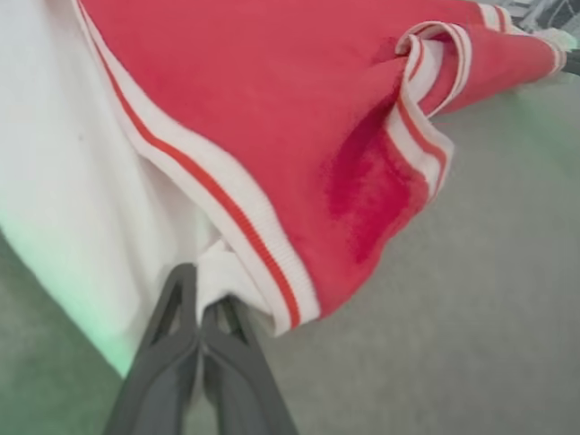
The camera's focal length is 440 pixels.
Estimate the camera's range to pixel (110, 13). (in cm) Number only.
16.9
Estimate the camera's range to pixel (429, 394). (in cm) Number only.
18.1
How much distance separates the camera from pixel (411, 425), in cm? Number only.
17.2
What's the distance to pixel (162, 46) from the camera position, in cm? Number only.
17.2
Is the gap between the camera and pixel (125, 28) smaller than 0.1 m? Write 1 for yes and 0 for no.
0
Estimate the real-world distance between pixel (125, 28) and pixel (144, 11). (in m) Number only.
0.014
